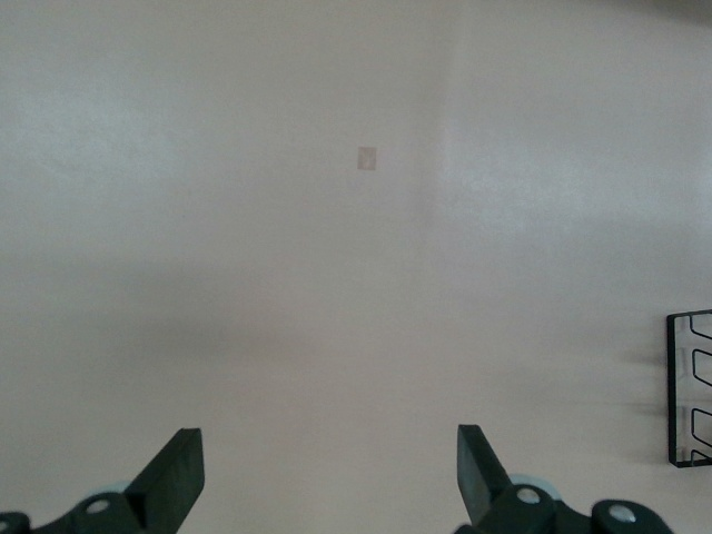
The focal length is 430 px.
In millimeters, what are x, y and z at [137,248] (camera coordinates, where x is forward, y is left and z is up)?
(569, 295, 31)

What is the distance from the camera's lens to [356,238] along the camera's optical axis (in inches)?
22.76

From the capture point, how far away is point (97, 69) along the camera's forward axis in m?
0.542

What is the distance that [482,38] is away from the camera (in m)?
0.554

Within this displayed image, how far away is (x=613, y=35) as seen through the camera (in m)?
0.560

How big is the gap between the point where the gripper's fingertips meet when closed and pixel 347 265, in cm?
42.3

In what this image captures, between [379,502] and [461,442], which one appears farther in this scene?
[379,502]

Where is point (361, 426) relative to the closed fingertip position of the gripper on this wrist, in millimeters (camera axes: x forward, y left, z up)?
(444, -12, -156)

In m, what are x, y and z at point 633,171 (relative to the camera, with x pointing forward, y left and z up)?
(0.581, -0.372, 0.136)

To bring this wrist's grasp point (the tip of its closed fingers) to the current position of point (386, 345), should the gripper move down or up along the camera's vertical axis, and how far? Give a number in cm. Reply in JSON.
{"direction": "down", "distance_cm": 3.9}

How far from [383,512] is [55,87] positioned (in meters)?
0.725

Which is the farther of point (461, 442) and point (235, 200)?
point (235, 200)

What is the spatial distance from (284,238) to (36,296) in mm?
341

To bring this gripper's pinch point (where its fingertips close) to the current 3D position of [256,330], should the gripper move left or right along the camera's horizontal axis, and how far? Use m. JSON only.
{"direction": "left", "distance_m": 0.130}

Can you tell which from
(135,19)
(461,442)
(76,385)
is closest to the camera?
(461,442)

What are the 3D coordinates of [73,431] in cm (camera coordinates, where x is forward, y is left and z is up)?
(59.4, 39.7, -22.1)

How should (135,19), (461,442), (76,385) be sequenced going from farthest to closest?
1. (76,385)
2. (135,19)
3. (461,442)

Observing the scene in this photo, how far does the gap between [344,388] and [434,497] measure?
0.212 m

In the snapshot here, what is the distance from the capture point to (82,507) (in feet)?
0.333

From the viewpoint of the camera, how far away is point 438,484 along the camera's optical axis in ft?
2.040

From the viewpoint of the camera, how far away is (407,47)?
552mm

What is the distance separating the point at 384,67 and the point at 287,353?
0.400 metres

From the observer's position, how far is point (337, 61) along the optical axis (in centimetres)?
55.1

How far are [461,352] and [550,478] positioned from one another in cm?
23.7

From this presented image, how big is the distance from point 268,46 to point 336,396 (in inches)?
18.61

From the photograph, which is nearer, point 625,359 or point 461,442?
point 461,442

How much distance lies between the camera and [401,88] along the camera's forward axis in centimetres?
55.8
